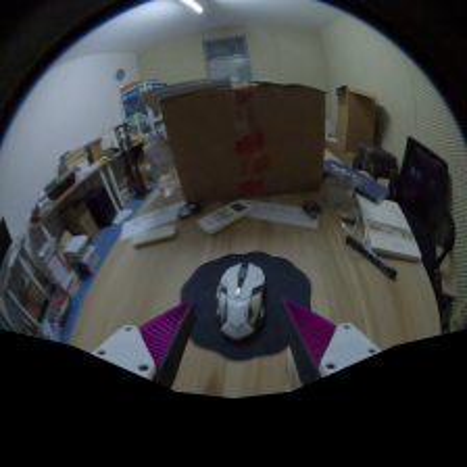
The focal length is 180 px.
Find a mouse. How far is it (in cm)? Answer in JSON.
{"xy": [240, 290], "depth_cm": 24.8}
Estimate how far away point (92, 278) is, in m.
1.142
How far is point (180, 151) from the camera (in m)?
0.411
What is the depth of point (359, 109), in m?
1.212
